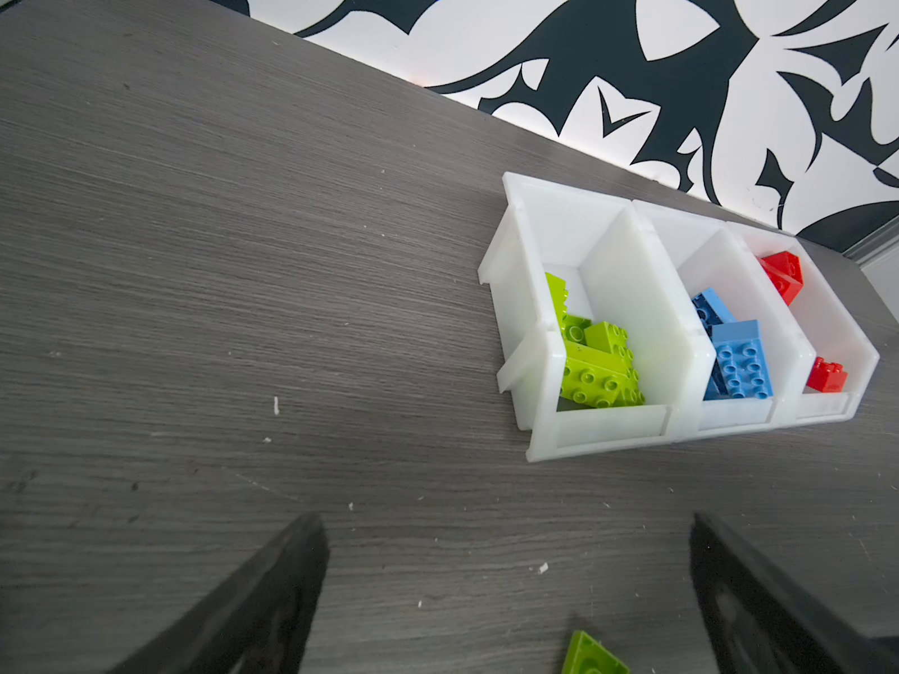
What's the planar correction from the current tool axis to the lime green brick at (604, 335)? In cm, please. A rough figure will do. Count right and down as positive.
[+8, +5]
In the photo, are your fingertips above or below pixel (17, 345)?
below
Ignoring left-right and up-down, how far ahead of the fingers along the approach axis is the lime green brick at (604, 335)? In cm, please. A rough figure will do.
19
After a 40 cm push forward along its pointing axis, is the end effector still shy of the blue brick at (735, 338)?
nope
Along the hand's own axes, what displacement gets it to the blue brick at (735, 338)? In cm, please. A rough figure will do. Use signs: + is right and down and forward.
[+18, +5, +19]
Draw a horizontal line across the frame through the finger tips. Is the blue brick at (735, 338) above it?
yep
